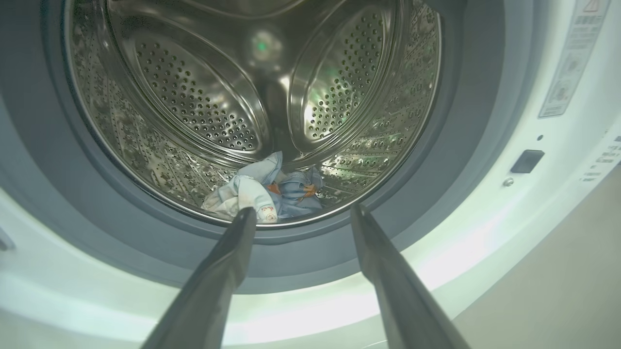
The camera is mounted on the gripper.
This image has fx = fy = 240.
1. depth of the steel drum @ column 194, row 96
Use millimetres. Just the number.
450
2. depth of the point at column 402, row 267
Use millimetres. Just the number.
70
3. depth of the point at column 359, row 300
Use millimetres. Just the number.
296
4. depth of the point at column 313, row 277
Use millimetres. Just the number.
254
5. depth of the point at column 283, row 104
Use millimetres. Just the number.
472
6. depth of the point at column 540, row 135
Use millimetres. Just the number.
178
